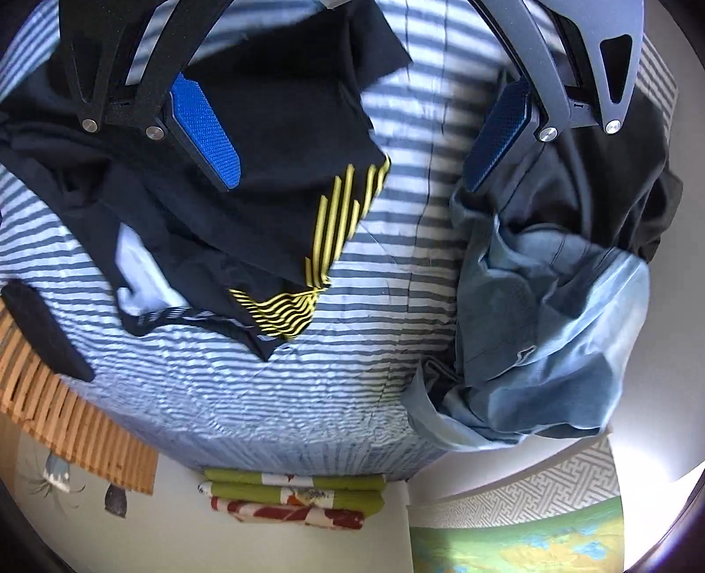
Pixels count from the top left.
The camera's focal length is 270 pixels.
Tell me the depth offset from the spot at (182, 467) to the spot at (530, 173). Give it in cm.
-104.7

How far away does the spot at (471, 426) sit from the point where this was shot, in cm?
26.0

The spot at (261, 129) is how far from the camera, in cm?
13.1

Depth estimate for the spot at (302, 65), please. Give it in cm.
11.7

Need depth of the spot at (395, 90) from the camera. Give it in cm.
13.0

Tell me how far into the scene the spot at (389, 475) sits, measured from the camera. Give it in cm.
115.8

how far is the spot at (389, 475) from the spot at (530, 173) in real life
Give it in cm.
154.3

